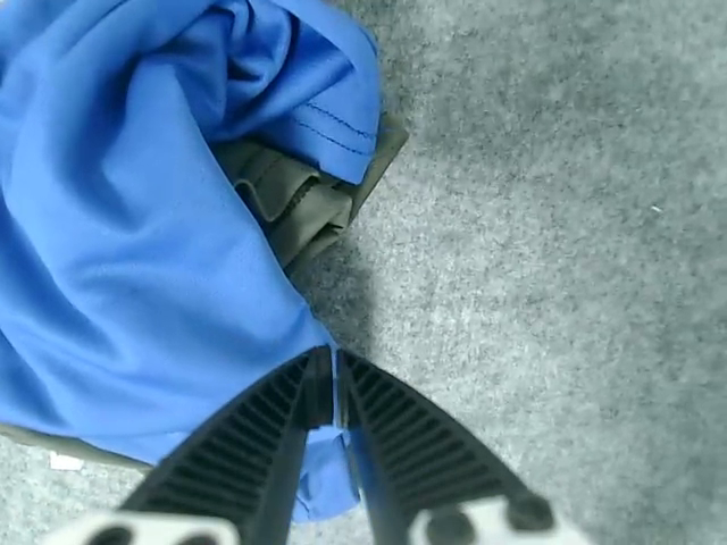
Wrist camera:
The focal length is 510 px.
The olive shirt @ [290, 199] sits 17.1cm from the camera.
The z-distance from the camera to the spot at [703, 422] is 22.9cm.
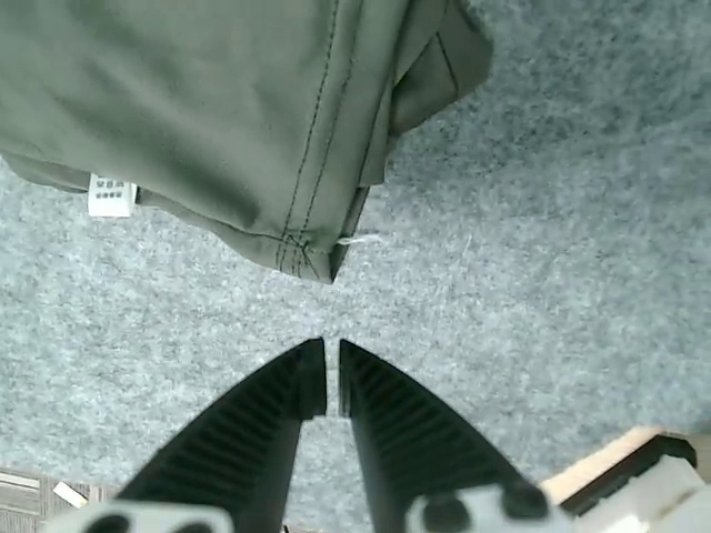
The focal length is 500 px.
The crumpled olive shirt @ [223, 111] sits 13.7cm from the camera.
The z-distance from the camera to the spot at [697, 300] is 18.4cm.
